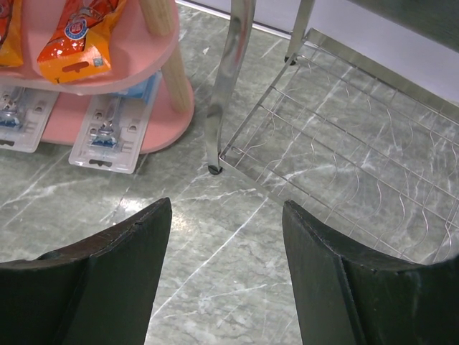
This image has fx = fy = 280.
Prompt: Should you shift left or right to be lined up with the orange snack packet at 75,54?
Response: left

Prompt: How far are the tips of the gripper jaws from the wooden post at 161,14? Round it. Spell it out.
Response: twenty-four centimetres

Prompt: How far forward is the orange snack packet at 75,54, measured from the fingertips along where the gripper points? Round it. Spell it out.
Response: seventeen centimetres

